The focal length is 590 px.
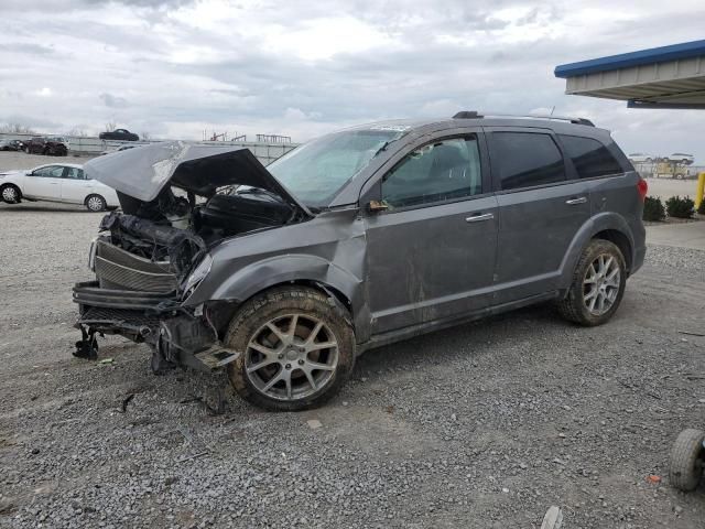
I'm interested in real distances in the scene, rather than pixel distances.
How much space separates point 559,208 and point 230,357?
10.2ft

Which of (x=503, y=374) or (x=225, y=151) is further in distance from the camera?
(x=503, y=374)

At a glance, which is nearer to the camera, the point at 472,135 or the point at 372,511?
the point at 372,511

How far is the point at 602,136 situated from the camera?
567 cm

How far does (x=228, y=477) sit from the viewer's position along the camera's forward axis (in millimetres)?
3111

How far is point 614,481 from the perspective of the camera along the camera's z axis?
3.11 metres

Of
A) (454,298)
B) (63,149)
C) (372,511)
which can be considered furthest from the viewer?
(63,149)

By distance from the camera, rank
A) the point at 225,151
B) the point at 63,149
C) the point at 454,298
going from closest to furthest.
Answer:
the point at 225,151 < the point at 454,298 < the point at 63,149

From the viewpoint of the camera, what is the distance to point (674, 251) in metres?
10.2

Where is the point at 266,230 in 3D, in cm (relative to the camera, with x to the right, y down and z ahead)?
(-56, -22, 382)

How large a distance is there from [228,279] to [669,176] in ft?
205

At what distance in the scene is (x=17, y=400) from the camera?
404cm

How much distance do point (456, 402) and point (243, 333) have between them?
151 centimetres

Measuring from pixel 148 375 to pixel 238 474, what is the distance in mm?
1630

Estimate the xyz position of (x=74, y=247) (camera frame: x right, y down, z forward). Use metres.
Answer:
(-4.90, -0.30, 10.47)

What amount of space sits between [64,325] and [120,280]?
213cm

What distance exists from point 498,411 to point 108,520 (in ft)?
7.83

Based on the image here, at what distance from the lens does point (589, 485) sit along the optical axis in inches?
121

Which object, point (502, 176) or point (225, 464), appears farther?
point (502, 176)

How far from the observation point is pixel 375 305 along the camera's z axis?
13.5 ft

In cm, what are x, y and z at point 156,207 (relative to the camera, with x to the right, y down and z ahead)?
(-147, -43, 448)

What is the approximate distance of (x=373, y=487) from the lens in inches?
120

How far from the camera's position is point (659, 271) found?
8.50 meters
